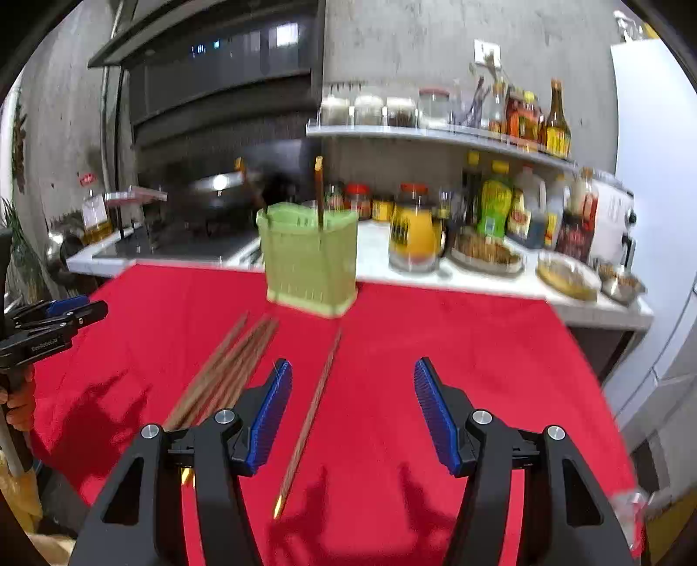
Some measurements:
- I want the depth gap: how far behind the spot at (281, 491) is the spot at (252, 231)?
- The spot at (252, 231) is farther by 52.6cm.
- Work out how far the spot at (324, 422) is from the camera's viewpoint.
- Close to 24.4cm.
- Checking: how far is the spot at (267, 468) from my camera right now?
- 19.6cm.
- the depth at the spot at (354, 201)?
- About 77.4cm from the camera.
- Tell me the distance between the spot at (545, 215) and the spot at (252, 231).
- They're about 86.8cm apart.
- distance camera the spot at (182, 222)
- It's roughly 84.6cm from the lens.
